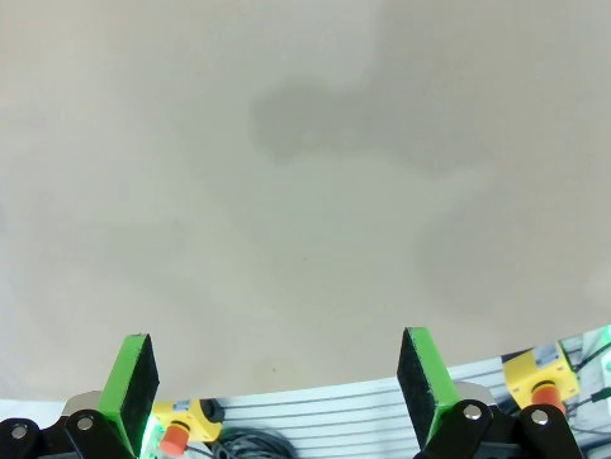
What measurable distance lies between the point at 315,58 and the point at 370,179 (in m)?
0.08

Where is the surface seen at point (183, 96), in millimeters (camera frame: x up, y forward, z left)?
(78, 258, 72)

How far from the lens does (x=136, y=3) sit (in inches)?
9.03

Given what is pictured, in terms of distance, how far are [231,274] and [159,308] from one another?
0.262 feet

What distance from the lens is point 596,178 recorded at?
0.25 metres

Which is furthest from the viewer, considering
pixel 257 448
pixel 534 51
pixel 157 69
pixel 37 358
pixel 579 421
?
pixel 257 448

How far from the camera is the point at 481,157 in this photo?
9.95 inches

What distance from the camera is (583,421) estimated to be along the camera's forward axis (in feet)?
1.78

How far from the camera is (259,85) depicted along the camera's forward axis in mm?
249

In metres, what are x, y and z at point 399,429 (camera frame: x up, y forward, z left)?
(-0.292, 0.624, -0.141)

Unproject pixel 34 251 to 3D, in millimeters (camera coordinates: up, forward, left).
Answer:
(-21, 351, 233)

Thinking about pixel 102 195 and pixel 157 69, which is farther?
pixel 102 195

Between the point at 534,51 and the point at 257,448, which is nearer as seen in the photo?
the point at 534,51

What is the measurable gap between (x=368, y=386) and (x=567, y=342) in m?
0.26

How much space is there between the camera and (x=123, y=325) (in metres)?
0.38

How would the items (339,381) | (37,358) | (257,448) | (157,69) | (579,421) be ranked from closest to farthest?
(157,69) → (339,381) → (37,358) → (579,421) → (257,448)

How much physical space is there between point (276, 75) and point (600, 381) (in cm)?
54.7

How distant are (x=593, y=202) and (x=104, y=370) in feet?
1.49

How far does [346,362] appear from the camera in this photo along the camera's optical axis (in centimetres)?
35.9

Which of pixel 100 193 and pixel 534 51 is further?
pixel 100 193

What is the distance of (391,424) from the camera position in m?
0.62

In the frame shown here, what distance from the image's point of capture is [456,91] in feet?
0.77

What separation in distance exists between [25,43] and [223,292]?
22.8cm
